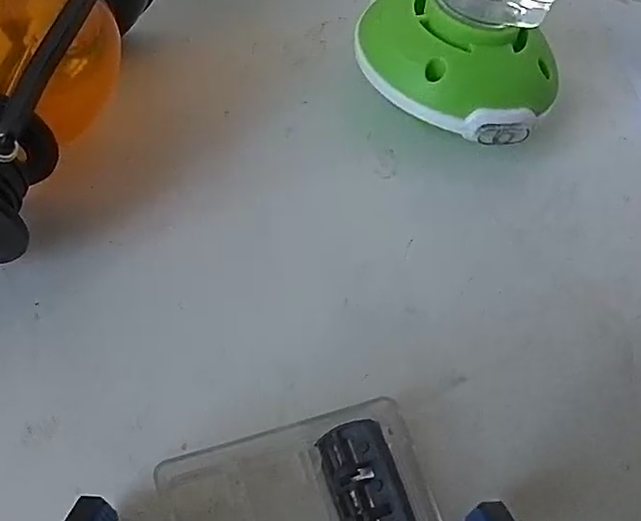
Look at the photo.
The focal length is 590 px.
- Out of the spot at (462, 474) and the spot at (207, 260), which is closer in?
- The spot at (462, 474) sits closer.
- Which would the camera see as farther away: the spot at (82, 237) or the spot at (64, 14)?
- Probably the spot at (82, 237).
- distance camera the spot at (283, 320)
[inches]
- The depth is 5.6 inches.
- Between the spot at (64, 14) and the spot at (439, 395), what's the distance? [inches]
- Just about 5.0 inches.
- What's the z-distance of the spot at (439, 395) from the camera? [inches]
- 5.3 inches, roughly.
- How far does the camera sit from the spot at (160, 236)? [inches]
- It's roughly 5.9 inches from the lens.
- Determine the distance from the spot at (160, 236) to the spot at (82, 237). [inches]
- I'd say 0.8 inches.
